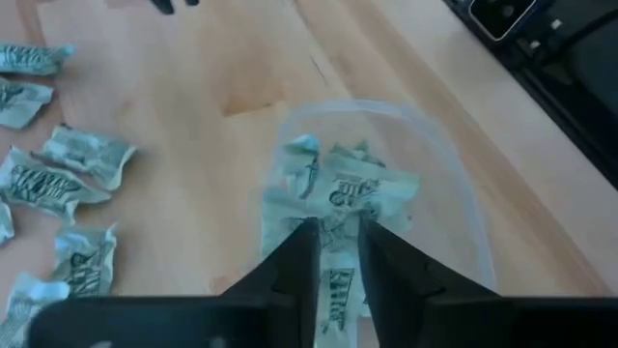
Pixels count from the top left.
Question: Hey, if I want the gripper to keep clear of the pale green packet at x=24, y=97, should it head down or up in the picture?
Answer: down

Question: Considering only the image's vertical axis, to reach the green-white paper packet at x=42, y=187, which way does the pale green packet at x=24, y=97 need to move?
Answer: down

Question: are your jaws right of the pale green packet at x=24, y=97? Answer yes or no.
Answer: Yes.

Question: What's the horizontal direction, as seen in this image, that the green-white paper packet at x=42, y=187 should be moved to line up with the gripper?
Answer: right

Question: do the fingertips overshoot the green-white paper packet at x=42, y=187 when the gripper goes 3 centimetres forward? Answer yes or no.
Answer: No.

